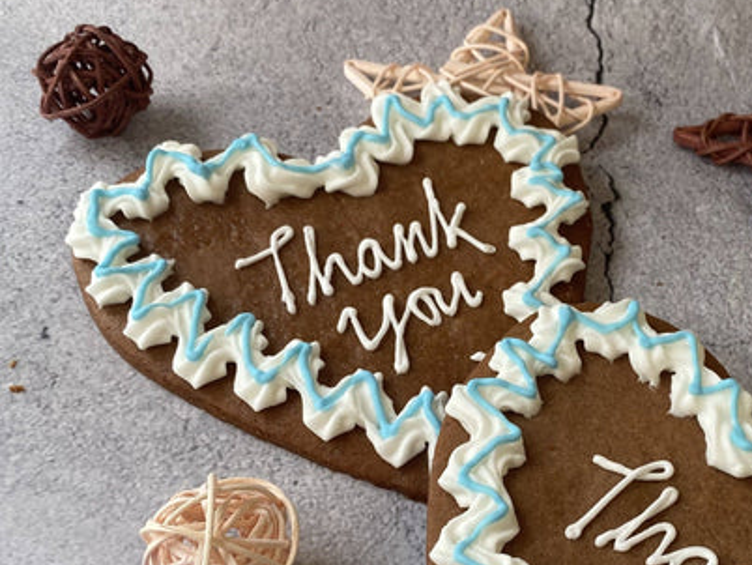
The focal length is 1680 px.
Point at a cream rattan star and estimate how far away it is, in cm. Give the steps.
Pixel: (492, 77)
Opposite edges: (347, 60), (620, 94)
Span in the image = sqrt((620 - 347)^2 + (94 - 60)^2) = 275 px
Actual span ≈ 7.3 cm
Distance = focal length * actual span / span in the image = 1680 * 7.3 / 275 = 44.6 cm
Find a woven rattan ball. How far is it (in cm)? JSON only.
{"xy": [223, 550], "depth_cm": 34.5}
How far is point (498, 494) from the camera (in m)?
0.364
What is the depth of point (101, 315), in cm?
39.6
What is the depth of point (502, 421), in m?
0.371
